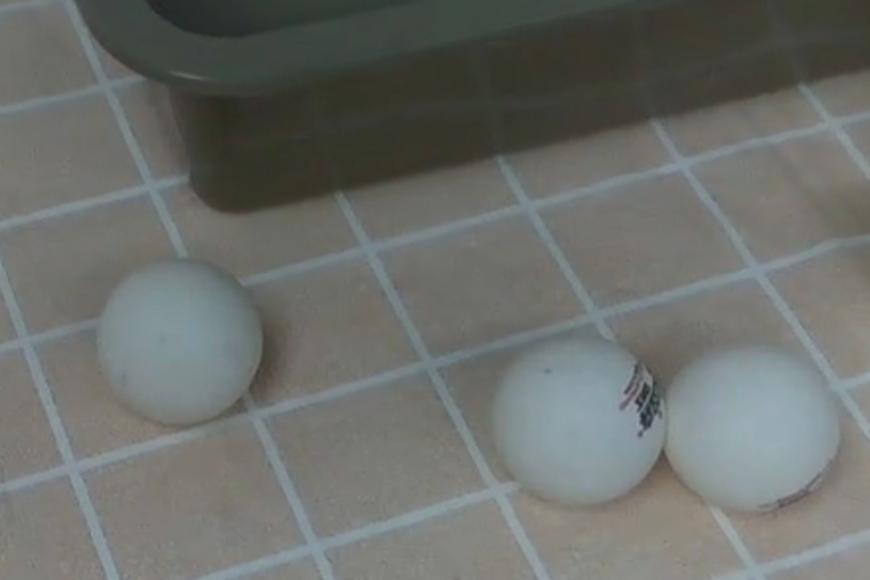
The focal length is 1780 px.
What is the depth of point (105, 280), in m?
0.47
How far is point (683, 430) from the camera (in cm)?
41.4
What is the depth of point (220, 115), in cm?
43.1
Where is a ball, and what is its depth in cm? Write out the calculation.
Pixel: (574, 402)
Opposite edges: (493, 420), (665, 420)
Apparent size = 665 - 493 = 172 px
Actual size: about 3.9 cm
Distance = focal length * actual size / apparent size = 1780 * 3.9 / 172 = 40.4 cm
